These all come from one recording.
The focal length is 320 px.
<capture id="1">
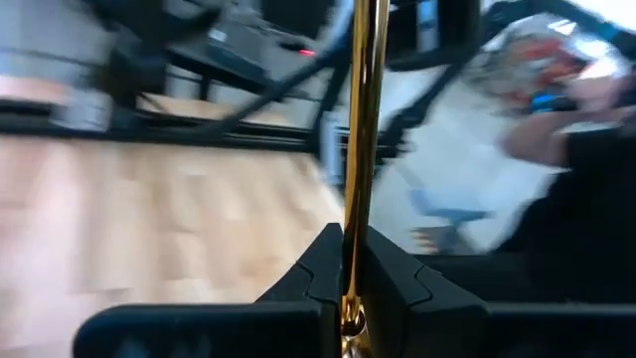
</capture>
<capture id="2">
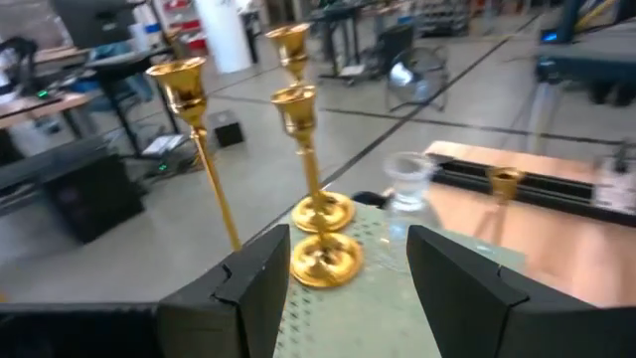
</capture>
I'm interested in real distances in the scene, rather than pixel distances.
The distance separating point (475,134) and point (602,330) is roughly 292 centimetres.
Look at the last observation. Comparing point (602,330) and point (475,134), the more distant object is point (475,134).
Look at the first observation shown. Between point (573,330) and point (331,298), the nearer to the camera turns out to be point (573,330).
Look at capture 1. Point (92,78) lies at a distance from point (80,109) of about 8 centimetres.
